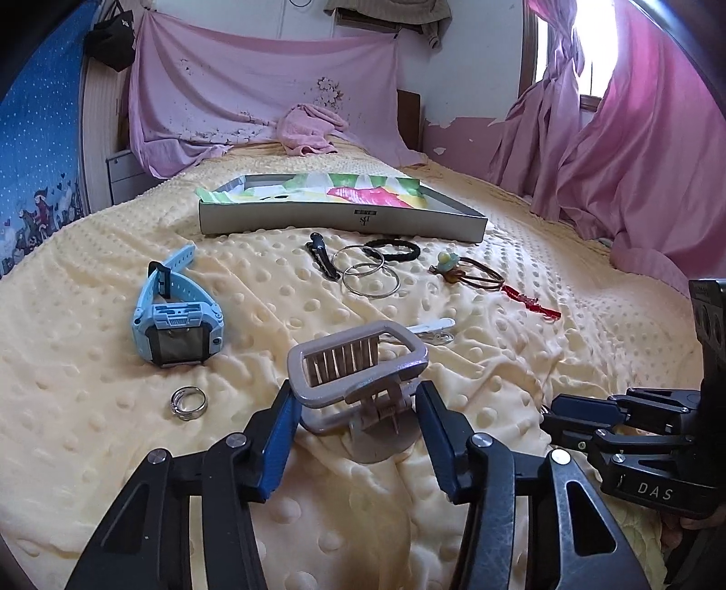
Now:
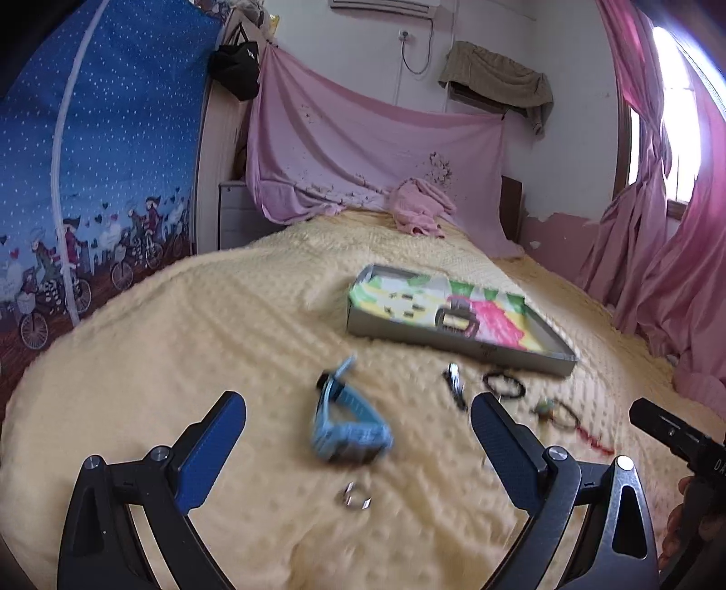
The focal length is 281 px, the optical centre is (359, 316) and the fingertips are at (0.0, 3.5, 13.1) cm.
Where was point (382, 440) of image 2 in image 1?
[200, 315]
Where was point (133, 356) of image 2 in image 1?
out of view
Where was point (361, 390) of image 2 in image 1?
[198, 276]
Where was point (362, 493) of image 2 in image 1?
[199, 396]
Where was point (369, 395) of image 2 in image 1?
[204, 277]
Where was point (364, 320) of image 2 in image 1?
[214, 212]
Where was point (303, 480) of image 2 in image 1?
[127, 390]
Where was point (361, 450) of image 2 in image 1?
[178, 335]
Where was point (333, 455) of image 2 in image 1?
[153, 351]
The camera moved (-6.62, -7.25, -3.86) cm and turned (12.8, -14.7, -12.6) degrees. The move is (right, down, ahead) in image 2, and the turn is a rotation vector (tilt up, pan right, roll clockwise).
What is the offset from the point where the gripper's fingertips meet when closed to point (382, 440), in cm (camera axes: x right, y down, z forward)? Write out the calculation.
Same point in image 1: (200, 315)
Lens distortion: too large to triangulate
Estimated depth ≈ 18.6 cm
Right of the camera ≈ 1.7 cm
Down from the camera ≈ 8.8 cm
Offset = (right, down, depth) - fingertips = (1.7, 8.8, 18.6) - (0.0, 3.5, 13.1) = (1.7, 5.3, 5.5) cm
Between the fingers? no
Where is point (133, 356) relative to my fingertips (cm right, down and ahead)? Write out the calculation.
Same point in image 1: out of view, so can't triangulate
Estimated depth ≈ 17.1 cm
Right of the camera ≈ -18.4 cm
Down from the camera ≈ 3.2 cm
Offset = (right, down, depth) - fingertips = (-18.4, 3.2, 17.1) - (0.0, 3.5, 13.1) = (-18.4, -0.3, 4.0) cm
Between the fingers? no
